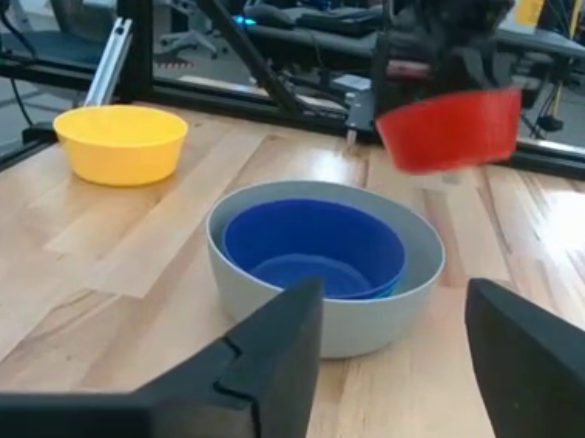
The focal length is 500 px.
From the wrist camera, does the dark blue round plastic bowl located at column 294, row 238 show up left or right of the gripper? For the dark blue round plastic bowl located at column 294, row 238, it's left.
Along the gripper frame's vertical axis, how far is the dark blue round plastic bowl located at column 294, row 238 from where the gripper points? The TCP, moving up or down in the tool frame to center on the dark blue round plastic bowl located at column 294, row 238, needs to go 98 millimetres down.
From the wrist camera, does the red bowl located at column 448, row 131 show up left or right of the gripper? For the red bowl located at column 448, row 131, it's right.
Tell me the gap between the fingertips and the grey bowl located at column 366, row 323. Close to 186 millimetres.
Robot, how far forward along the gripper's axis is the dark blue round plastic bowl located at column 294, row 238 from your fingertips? It's 253 millimetres.
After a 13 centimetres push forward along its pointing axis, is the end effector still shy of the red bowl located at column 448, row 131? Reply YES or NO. YES
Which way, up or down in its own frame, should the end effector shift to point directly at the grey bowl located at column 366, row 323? For pointing at the grey bowl located at column 366, row 323, the required vertical shift in the tool frame is down.
